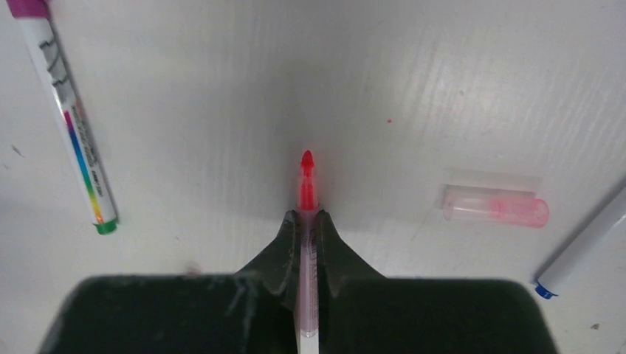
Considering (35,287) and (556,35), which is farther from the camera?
(35,287)

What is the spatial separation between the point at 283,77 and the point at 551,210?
0.419 feet

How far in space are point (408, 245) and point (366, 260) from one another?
0.072 feet

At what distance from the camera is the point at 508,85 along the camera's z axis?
0.118 metres

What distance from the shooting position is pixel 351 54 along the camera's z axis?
121mm

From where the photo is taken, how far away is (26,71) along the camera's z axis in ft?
0.457

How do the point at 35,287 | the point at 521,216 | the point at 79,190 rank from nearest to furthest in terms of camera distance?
the point at 521,216
the point at 79,190
the point at 35,287

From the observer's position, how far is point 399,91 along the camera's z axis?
0.124 m

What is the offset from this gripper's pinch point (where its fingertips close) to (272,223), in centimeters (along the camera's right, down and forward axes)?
(-1.9, 0.4, 0.8)

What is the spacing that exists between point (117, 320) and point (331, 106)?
111 mm

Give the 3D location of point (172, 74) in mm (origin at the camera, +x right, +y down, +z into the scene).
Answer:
(-59, -44, 132)

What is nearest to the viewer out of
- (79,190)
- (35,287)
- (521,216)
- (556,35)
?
(556,35)

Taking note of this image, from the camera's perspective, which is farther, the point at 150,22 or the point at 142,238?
the point at 142,238

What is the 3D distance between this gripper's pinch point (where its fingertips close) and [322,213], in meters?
0.014

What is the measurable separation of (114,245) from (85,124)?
0.070 meters

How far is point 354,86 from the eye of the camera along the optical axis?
4.94 inches

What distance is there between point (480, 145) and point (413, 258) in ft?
0.203

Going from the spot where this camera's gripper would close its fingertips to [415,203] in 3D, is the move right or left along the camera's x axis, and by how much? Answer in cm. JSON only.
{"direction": "right", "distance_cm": 4.7}

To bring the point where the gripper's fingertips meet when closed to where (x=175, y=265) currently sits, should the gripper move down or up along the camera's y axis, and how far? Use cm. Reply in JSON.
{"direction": "down", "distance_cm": 3.0}

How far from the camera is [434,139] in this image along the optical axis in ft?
0.427

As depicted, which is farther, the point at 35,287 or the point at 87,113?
the point at 35,287

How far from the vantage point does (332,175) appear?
142mm

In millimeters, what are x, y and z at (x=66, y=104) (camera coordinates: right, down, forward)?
(-107, -33, 136)

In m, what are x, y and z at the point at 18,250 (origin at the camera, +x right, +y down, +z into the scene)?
(-0.176, 0.042, 0.188)

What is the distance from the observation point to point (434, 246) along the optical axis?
151 mm

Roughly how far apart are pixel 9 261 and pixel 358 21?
24.2 centimetres

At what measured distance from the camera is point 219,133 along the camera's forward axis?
14.0 centimetres
